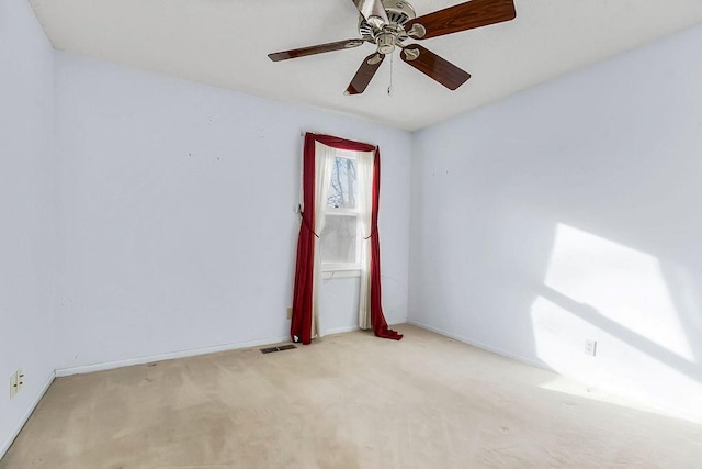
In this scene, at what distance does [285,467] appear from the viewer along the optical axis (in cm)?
160

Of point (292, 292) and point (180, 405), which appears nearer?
point (180, 405)

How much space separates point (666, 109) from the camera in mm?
2221

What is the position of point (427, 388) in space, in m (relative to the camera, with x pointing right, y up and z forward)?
(0.54, -1.08, 2.46)

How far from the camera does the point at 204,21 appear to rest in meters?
2.15

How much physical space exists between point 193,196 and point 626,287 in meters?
3.35

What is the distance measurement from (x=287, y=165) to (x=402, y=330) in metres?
2.19

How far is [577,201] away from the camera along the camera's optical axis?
2648 mm

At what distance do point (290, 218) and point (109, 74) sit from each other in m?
1.81

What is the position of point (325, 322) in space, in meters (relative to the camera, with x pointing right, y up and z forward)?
(-0.27, -0.93, 3.70)

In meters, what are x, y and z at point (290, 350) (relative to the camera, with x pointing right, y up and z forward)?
(-0.55, -1.06, 3.18)

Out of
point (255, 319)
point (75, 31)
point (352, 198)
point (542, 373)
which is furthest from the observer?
point (352, 198)

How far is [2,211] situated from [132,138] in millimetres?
1263

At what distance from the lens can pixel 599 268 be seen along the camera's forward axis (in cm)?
252

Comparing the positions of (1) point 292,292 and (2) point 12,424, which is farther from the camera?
(1) point 292,292

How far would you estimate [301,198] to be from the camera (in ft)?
11.3

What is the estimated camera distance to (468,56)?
8.21ft

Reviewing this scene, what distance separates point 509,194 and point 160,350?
3279mm

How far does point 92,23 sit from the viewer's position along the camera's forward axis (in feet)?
7.16

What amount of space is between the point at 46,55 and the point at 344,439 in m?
3.06

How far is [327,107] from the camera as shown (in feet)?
11.5

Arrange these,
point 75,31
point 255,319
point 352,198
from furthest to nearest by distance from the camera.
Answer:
1. point 352,198
2. point 255,319
3. point 75,31

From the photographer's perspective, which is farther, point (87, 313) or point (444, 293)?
point (444, 293)
